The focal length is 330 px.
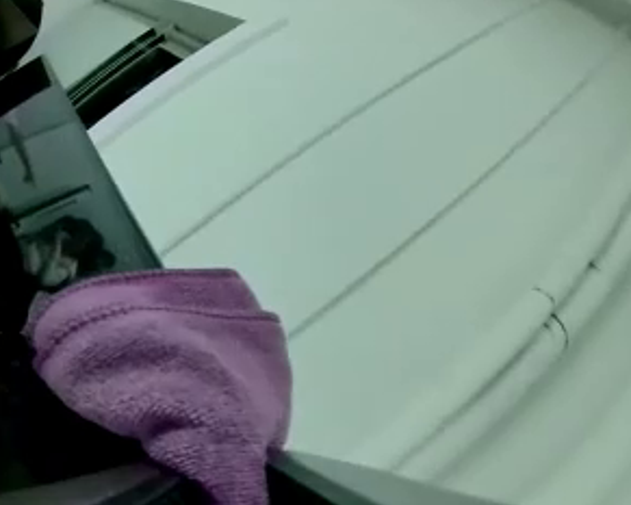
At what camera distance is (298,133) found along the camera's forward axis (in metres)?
0.738

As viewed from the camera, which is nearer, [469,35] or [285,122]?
[285,122]

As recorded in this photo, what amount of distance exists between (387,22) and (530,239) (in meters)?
0.764

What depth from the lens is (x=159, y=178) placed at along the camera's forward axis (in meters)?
0.723

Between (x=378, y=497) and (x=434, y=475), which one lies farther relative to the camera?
(x=434, y=475)

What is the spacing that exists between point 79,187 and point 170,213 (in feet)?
1.653

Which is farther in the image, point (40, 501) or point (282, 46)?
point (282, 46)

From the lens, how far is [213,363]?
0.093 m

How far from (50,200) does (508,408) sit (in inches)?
22.28

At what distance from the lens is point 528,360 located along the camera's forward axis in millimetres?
406

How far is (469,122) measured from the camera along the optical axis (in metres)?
0.712

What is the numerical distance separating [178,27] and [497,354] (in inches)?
71.96

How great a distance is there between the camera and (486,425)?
15.73 inches

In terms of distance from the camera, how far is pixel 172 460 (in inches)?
2.84

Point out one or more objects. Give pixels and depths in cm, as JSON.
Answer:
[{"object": "cloth", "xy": [170, 382], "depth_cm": 8.5}]

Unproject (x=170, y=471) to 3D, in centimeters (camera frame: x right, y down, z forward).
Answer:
(-3.7, 6.0, 7.1)

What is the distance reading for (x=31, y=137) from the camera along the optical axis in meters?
0.238

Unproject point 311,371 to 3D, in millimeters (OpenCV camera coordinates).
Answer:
(-2, 187, 499)
